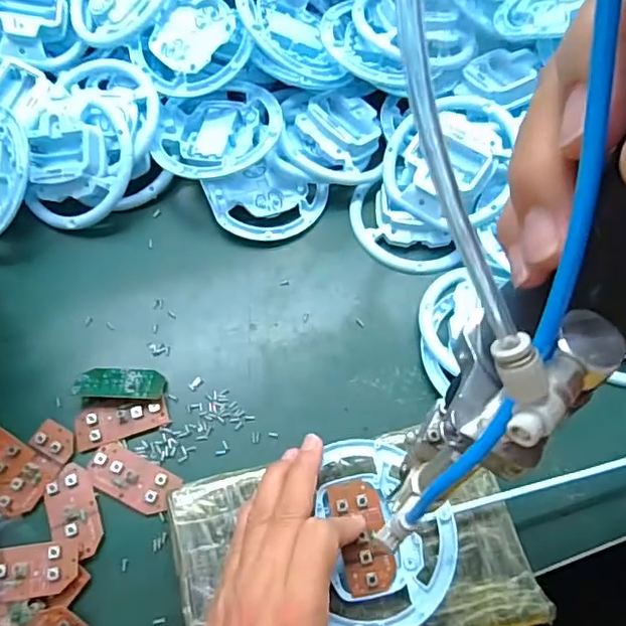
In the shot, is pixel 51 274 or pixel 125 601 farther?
pixel 51 274

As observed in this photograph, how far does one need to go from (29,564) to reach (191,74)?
362 millimetres

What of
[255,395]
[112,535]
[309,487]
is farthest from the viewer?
[255,395]

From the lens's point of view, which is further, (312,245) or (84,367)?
(312,245)

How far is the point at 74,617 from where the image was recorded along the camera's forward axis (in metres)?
0.331

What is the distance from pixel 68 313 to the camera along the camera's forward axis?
0.420 m

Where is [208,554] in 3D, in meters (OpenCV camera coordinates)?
(-0.062, 0.143, 0.335)

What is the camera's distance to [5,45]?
1.533ft

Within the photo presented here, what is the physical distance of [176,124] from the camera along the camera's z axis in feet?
1.512

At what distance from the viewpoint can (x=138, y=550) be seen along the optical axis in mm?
352

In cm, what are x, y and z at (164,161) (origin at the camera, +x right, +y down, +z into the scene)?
(-11.4, -11.6, 43.3)

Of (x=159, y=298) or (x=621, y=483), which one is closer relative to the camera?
(x=621, y=483)

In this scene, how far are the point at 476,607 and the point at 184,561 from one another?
0.565ft

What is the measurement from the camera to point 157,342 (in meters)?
0.410

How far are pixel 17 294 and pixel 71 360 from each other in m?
0.074

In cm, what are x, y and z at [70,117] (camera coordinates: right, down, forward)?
(-18.2, -14.7, 42.4)

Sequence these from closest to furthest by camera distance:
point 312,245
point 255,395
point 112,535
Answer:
point 112,535
point 255,395
point 312,245

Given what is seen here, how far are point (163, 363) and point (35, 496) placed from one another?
115 mm

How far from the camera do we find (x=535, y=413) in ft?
0.375

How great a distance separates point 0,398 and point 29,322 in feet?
0.193

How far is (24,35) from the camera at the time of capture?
0.463 metres

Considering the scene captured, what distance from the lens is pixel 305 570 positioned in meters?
0.274

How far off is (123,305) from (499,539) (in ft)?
0.998
